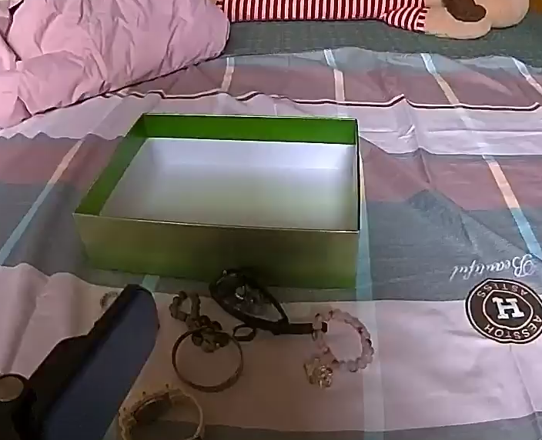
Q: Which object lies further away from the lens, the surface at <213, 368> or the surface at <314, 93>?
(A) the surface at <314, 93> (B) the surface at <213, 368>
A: A
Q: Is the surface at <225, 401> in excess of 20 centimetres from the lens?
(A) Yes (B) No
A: A
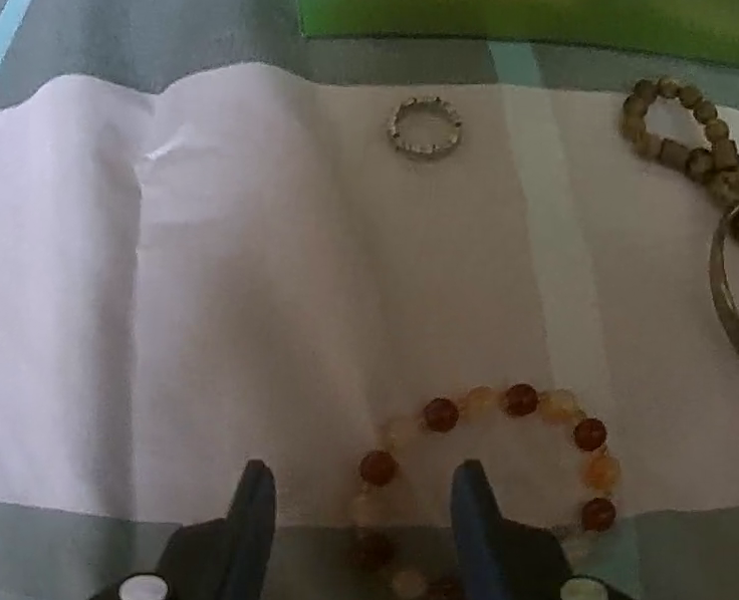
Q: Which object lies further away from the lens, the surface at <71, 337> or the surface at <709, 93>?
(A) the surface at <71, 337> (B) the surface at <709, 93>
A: B
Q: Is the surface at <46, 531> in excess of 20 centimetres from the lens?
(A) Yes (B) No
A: B
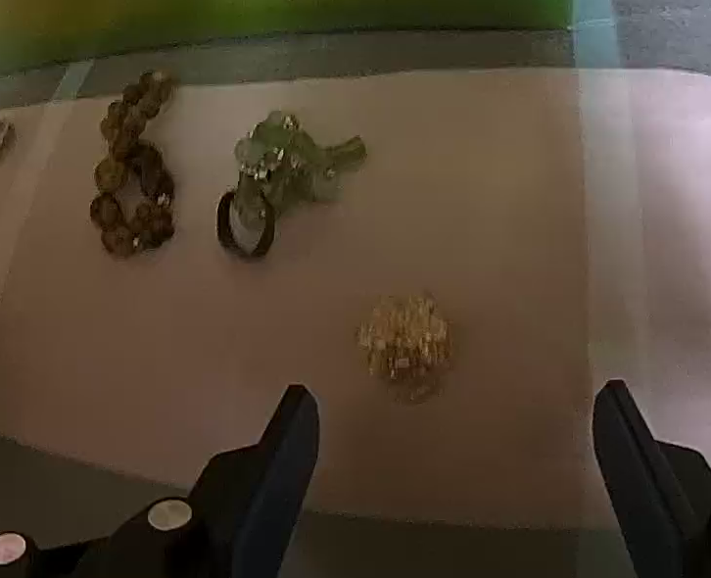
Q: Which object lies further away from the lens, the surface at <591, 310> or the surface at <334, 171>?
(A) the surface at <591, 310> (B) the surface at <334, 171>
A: B
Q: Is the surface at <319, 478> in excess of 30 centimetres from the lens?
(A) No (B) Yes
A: A
